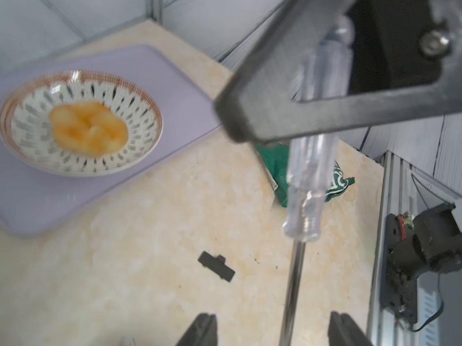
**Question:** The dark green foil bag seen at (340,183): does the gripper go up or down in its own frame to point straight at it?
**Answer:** You'd move down.

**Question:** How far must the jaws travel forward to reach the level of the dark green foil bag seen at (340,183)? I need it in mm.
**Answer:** About 377 mm, forward only.

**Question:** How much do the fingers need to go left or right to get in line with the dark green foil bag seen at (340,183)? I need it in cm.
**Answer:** Around 15.0 cm right.

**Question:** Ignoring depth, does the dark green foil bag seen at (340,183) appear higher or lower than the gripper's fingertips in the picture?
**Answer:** The dark green foil bag seen at (340,183) is higher in the picture.

